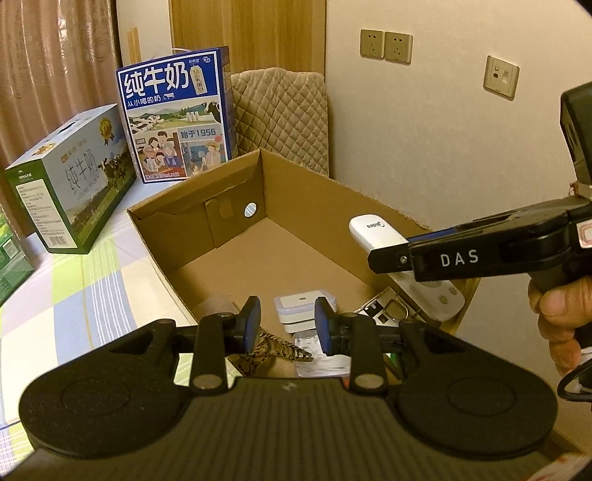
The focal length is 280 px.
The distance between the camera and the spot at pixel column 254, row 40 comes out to 0.59m.
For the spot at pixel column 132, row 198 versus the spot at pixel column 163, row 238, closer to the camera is the spot at pixel column 163, row 238.
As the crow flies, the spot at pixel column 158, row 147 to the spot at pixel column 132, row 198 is 0.13m.
